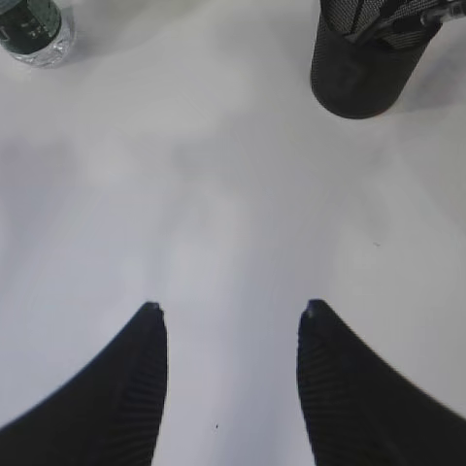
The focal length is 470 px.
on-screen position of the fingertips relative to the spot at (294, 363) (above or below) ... above
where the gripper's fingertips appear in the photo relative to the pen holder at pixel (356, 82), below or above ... below
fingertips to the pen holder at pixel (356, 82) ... right by 9.8cm, then up by 1.7cm, then forward by 25.7cm
